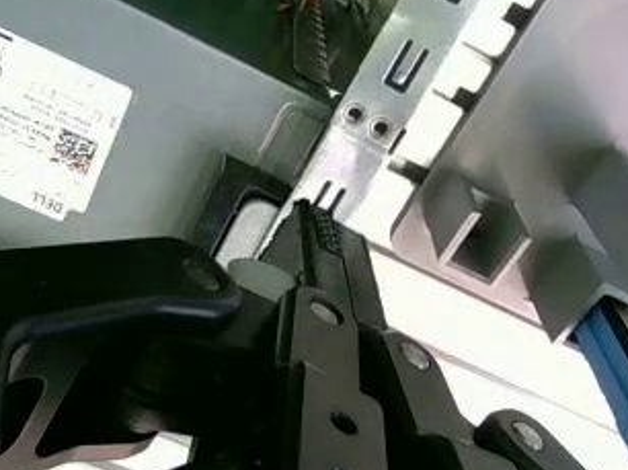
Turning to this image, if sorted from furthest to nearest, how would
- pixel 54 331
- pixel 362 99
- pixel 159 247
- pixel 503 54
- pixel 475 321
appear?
pixel 475 321
pixel 503 54
pixel 362 99
pixel 159 247
pixel 54 331

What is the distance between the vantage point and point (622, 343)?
1.122 ft

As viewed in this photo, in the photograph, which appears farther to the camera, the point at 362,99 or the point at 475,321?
the point at 475,321

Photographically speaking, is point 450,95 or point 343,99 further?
point 450,95

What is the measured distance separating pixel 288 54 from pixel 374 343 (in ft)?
0.41

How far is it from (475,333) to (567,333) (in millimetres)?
62

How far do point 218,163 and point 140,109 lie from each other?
0.02 m

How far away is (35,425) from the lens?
9.4 centimetres

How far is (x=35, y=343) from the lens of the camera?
0.09m

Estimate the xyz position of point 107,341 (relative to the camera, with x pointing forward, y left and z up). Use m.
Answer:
(0.098, 0.026, -0.013)

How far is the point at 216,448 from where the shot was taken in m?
0.11

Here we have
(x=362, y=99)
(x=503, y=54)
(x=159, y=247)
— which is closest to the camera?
(x=159, y=247)

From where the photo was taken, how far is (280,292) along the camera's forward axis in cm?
13.1

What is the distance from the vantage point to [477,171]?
37.6 centimetres

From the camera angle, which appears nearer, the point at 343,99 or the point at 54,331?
the point at 54,331

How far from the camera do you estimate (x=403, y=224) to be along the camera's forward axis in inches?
15.28

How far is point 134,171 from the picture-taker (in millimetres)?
210

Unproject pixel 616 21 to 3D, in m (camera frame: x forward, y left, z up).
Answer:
(0.348, -0.123, 0.086)

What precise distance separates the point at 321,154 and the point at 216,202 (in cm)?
2.9

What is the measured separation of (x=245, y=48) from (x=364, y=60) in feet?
0.12

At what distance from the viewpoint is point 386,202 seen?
15.24 inches

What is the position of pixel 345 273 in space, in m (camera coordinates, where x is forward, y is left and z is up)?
(0.141, -0.005, -0.007)
